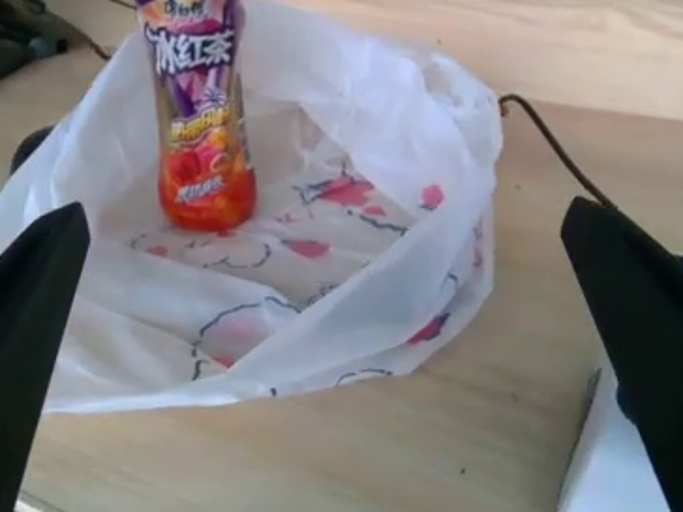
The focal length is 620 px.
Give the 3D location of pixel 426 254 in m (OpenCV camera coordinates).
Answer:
(0.043, 0.000, 0.326)

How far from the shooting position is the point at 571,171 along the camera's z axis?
0.480 metres

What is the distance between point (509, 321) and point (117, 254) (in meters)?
0.229

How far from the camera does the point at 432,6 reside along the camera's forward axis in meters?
0.597

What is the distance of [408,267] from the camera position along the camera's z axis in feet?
1.042

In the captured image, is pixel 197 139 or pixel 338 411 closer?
pixel 338 411

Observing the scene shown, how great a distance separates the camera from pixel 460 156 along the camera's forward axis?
39.4cm

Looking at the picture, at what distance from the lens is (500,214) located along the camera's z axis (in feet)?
1.398

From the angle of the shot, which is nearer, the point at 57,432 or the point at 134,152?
the point at 57,432

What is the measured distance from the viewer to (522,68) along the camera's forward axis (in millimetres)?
600

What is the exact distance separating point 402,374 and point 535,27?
0.408 metres

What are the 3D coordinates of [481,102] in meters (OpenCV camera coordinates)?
(0.092, -0.102, 0.423)

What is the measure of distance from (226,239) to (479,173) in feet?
0.532

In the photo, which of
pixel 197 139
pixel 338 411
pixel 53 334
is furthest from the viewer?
pixel 197 139

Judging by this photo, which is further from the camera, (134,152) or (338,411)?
(134,152)

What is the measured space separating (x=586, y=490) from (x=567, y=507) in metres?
0.016

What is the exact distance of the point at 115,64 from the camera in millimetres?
372

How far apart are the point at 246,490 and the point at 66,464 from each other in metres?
0.078

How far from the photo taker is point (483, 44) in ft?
1.969

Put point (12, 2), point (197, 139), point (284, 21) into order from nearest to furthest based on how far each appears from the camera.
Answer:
point (197, 139) → point (284, 21) → point (12, 2)

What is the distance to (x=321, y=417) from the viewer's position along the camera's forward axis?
28.0cm

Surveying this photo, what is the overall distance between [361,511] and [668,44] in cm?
49.2

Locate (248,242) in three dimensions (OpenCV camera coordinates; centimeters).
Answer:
(-6.1, -0.8, 39.5)
